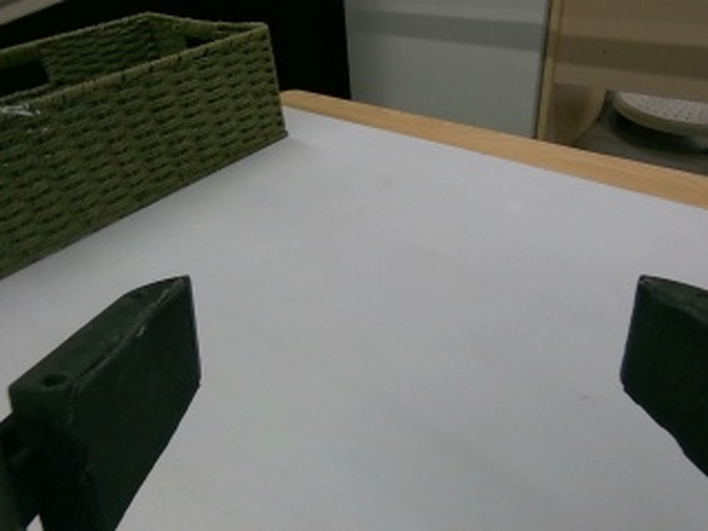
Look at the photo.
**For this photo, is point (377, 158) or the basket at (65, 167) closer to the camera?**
the basket at (65, 167)

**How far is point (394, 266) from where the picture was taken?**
35.4 cm

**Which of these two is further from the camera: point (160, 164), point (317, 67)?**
point (317, 67)

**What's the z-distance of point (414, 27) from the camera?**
156.4 cm

